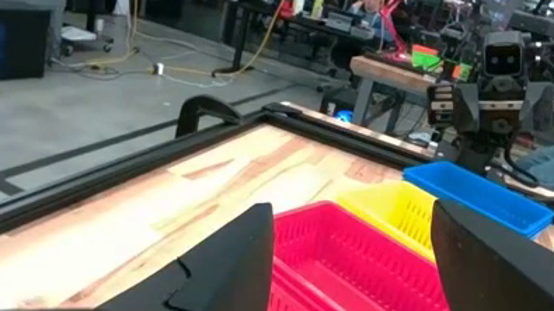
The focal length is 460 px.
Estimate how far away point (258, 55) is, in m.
4.810
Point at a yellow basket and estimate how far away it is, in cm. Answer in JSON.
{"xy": [392, 203], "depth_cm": 48.1}
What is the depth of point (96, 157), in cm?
229.2
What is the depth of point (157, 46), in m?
4.730
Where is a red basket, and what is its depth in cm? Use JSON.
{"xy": [351, 264], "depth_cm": 39.7}
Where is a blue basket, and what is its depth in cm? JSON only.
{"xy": [519, 213], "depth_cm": 54.0}
